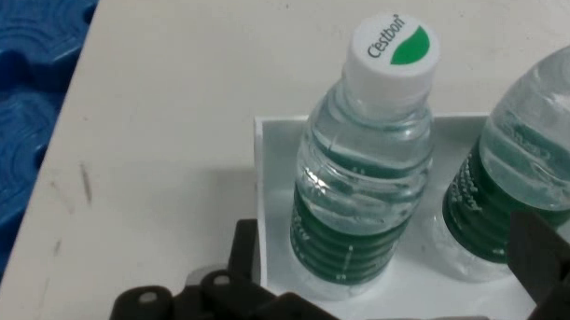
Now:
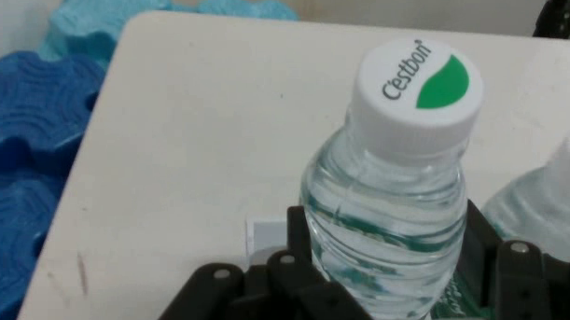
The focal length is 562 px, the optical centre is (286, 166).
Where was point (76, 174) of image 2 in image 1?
[76, 86]
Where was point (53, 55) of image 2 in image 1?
out of view
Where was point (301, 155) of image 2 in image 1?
[310, 68]
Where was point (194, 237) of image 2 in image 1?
[199, 149]
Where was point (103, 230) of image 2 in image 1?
[105, 141]
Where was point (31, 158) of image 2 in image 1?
[29, 73]
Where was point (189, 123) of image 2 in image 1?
[193, 35]
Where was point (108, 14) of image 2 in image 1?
out of view
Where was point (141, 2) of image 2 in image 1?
out of view
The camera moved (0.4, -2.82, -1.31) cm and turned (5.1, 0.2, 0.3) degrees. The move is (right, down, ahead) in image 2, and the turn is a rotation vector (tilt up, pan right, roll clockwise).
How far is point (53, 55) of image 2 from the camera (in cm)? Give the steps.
Same point in image 1: out of view, so can't triangulate
Depth by eye: about 62.0 cm
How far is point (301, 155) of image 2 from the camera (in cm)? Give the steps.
Same point in image 1: (310, 68)
Lens distortion: small
Without the rotation = (310, 68) rotated by (-5.1, -0.2, -0.3) degrees = (307, 119)
Shift in y = 119 - 155 = -36 px
Pixels from centre = 119 - 166 = -47 px
Depth = (focal length * move down - pixels from centre * move ahead) / shift = (562 * (-2.82) - (-47) * (-1.31)) / (-36) = (-1584.84 - 61.57) / (-36) = -1646.41 / (-36) = 45.7 cm
